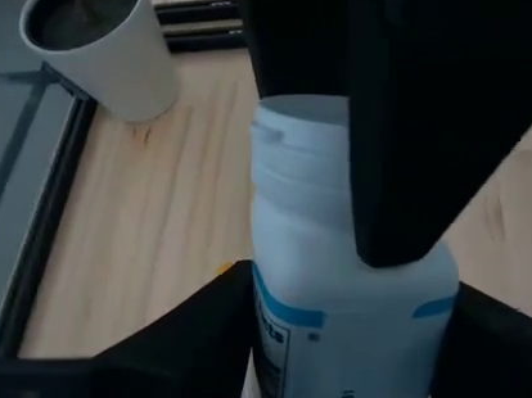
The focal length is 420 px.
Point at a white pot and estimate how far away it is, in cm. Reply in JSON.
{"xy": [121, 67], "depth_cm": 42.9}
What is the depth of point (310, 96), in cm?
9.1
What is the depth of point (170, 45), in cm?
55.8
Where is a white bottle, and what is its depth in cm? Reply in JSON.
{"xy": [352, 317], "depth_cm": 7.3}
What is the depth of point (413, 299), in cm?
7.3
